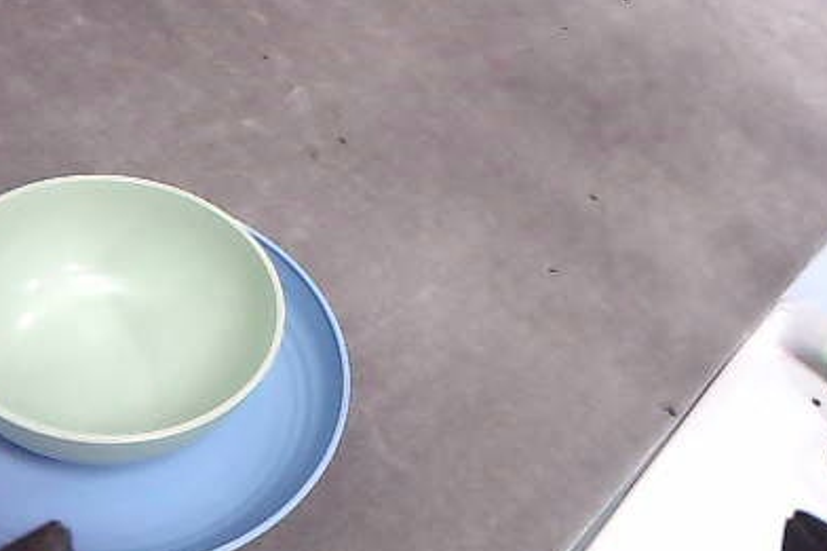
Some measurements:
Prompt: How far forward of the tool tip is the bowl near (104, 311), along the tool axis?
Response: About 31.1cm along the axis.

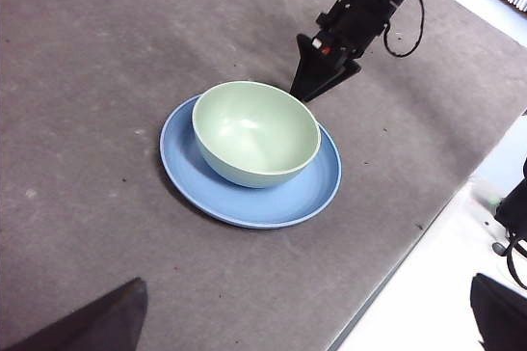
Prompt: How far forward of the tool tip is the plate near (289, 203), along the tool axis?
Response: About 33.2cm along the axis.

